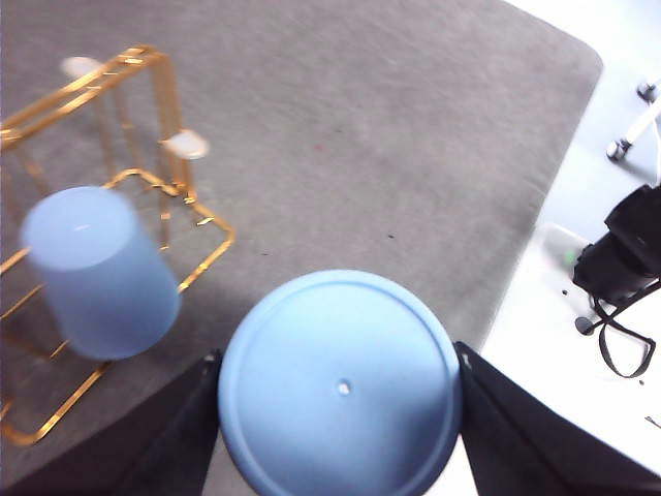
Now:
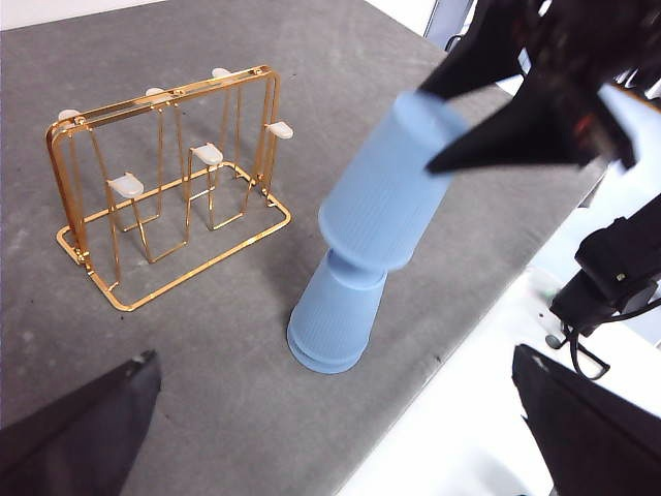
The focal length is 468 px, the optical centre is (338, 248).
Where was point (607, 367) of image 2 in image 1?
[653, 344]
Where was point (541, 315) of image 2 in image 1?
[565, 292]
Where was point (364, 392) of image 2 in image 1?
hidden
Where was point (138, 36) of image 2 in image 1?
out of view
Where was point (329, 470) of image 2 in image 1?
out of view
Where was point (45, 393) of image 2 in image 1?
out of view
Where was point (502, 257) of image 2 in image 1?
[506, 222]
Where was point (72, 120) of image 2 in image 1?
out of view
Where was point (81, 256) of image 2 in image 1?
out of view
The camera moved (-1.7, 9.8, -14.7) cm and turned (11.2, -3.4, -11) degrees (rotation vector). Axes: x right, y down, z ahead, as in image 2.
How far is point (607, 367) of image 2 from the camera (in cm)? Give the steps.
In image 1: (653, 344)
Lens distortion: small
Corrected for the turn = (653, 344) rotated by (-11.2, 3.4, 11) degrees = (685, 522)
Parallax in y = 522 - 367 = 155 px
Pixels from centre = 522 - 248 = 274 px
Depth = (focal length × move down - pixels from centre × move ahead) / parallax = (468 × 9.8 - 274 × (-14.7)) / 155 = (4586.4 - (-4027.8)) / 155 = 8614.2 / 155 = 55.6 cm
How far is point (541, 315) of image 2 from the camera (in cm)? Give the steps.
In image 1: (565, 292)
Lens distortion: small
Corrected for the turn = (565, 292) rotated by (-11.2, 3.4, 11) degrees = (590, 440)
Parallax in y = 440 - 315 = 125 px
Pixels from centre = 440 - 248 = 192 px
Depth = (focal length × move down - pixels from centre × move ahead) / parallax = (468 × 9.8 - 192 × (-14.7)) / 125 = (4586.4 - (-2822.4)) / 125 = 7408.8 / 125 = 59.3 cm
